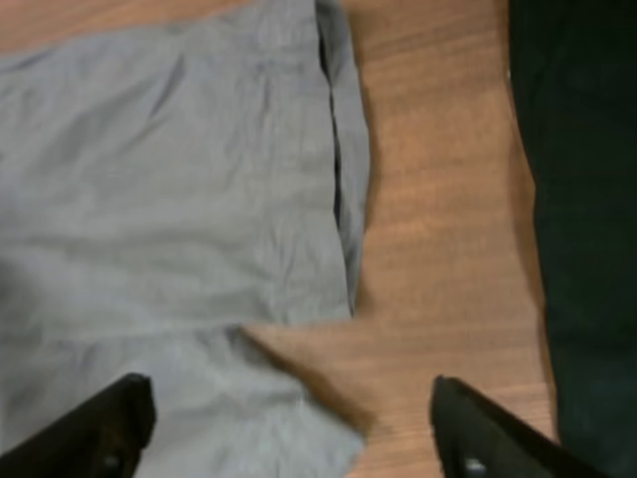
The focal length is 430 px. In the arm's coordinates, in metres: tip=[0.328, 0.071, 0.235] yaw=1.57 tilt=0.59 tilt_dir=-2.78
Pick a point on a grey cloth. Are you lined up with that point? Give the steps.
Grey cloth: pixel (117, 179)
Where the gripper would land: (367, 321)
Error right in the image ≈ -0.231 m
Error up in the image ≈ 0.126 m
Image right, in the arm's axes = (cos(yaw), sin(yaw)) = (cos(1.57), sin(1.57)) = (0.001, 1.000)
Image up, in the arm's axes = (-sin(yaw), cos(yaw)) = (-1.000, 0.001)
Move = error right · image right + error up · image up = -0.231 · (0.001, 1.000) + 0.126 · (-1.000, 0.001) = (-0.126, -0.231) m
Target = tip + move = (0.328, 0.071) + (-0.126, -0.231) = (0.202, -0.160) m
Length of the move = √((-0.126)² + (-0.231)²) = 0.263 m
Lined up (within 0.02 m)? 0.263 ≥ 0.02, so no
